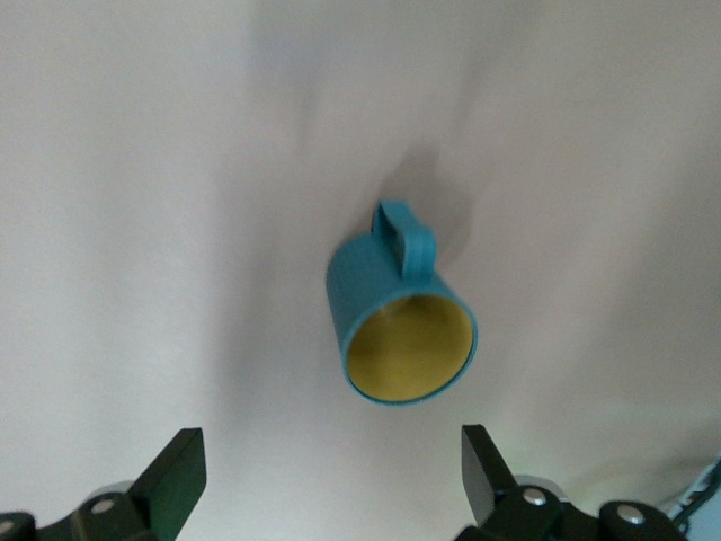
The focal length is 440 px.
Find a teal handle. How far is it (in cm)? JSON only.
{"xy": [407, 237], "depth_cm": 22.0}
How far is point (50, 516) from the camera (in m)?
0.377
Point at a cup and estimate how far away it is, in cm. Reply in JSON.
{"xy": [381, 299], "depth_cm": 22.0}
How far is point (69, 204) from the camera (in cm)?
26.3
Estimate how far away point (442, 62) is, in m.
0.267
